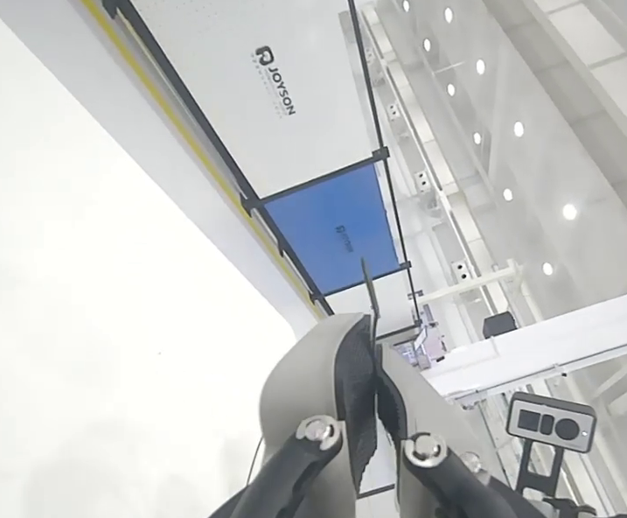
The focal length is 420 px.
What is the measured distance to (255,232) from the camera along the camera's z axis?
2.837 meters

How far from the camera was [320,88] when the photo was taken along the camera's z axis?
2316mm

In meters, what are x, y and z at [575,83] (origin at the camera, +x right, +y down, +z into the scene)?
(2.605, -1.741, 4.023)

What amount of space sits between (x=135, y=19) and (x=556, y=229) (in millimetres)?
4274

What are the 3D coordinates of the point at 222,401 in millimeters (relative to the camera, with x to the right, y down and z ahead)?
(-106, 164, 453)

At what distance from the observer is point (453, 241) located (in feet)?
17.996

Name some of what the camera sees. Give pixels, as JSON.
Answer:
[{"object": "zip tie", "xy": [368, 290]}]

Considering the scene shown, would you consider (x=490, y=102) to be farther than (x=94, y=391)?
Yes

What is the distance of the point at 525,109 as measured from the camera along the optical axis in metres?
4.732

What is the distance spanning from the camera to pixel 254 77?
7.324ft

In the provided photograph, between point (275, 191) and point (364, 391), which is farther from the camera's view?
point (275, 191)

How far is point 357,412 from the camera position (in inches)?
4.30

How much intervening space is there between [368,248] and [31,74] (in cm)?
299.7

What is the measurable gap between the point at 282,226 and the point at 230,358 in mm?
2498

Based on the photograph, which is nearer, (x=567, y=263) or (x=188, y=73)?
(x=188, y=73)

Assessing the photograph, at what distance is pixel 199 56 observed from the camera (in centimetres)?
213.3

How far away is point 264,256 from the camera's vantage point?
2861 millimetres

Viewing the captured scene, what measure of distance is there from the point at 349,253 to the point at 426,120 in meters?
3.765
